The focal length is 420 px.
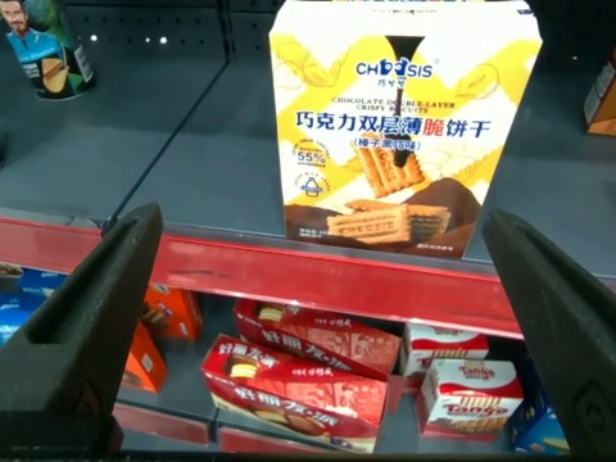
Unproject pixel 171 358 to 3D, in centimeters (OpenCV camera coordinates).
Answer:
(-21.5, 20.1, 65.3)

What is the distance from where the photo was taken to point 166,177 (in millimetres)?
336

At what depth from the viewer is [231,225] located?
29.2cm

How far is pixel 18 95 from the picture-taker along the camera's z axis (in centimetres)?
45.2

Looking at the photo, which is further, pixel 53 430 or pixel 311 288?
pixel 311 288

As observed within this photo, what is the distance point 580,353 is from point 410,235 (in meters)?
0.172

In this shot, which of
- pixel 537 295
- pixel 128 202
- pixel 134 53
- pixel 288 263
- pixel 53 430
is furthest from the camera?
pixel 134 53

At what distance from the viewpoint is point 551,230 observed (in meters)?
0.282

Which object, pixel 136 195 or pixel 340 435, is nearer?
pixel 136 195

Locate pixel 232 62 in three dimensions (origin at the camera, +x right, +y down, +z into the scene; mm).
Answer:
(-86, -193, 476)

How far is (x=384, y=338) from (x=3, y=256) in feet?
1.392

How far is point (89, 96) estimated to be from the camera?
438mm

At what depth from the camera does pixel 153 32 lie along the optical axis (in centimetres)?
47.9

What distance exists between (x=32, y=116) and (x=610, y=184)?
1.705ft

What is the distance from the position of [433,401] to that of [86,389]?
0.503 meters

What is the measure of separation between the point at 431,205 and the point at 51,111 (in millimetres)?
397

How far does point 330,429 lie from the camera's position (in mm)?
527

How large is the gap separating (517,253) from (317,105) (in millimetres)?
125

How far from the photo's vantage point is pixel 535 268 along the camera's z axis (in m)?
0.096

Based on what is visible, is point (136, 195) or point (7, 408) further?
point (136, 195)

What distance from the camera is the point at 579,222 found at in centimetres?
28.6

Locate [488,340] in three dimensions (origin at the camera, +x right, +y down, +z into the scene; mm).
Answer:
(231, 141, 545)

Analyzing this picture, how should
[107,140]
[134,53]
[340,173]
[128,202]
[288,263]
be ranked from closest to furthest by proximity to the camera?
1. [340,173]
2. [288,263]
3. [128,202]
4. [107,140]
5. [134,53]
